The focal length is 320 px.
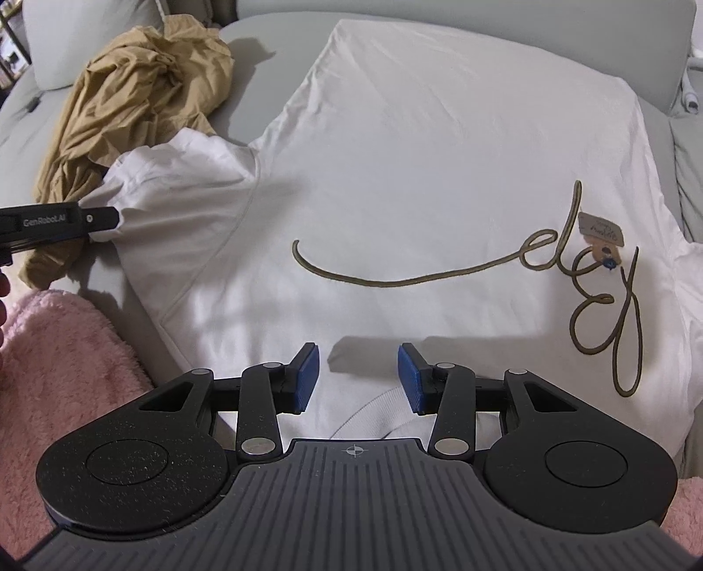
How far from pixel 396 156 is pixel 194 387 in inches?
9.33

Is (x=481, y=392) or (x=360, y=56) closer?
(x=481, y=392)

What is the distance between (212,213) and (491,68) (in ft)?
1.15

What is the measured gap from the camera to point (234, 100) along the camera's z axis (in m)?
0.33

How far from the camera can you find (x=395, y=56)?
0.34m

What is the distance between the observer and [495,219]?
0.733 ft

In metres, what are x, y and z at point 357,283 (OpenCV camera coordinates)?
(-0.002, 0.002, 0.204)

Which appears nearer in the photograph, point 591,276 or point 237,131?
point 591,276

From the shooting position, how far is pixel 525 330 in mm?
182

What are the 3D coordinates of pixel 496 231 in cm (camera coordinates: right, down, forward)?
(9.7, -3.5, 21.9)

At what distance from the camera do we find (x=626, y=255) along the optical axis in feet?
0.66

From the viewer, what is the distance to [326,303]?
7.80 inches

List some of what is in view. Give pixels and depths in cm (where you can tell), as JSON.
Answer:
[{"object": "pink fleece sleeve", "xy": [62, 351]}, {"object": "paper tag", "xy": [601, 232], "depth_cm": 21.2}, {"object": "collar", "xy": [373, 417], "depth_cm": 16.3}, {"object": "white T-shirt", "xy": [418, 166], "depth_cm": 25.2}]

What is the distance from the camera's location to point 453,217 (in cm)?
22.6

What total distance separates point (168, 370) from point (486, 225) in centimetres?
24.1

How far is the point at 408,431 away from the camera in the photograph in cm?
15.8

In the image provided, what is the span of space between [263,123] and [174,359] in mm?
244

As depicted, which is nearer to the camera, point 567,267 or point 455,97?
point 567,267
